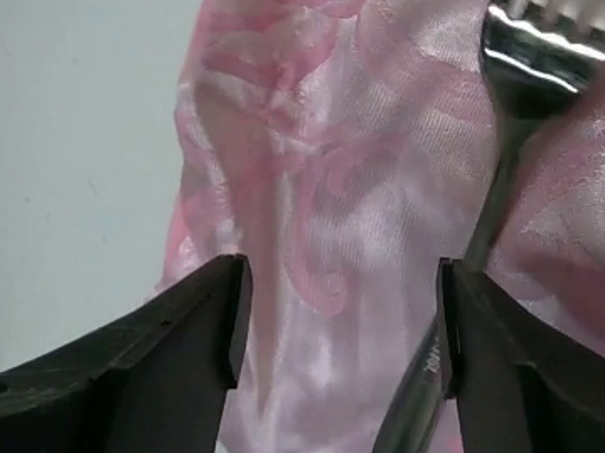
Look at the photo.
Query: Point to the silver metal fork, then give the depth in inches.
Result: x=541, y=41, 5.1 inches
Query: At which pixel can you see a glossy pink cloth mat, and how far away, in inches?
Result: x=319, y=41, 7.0 inches
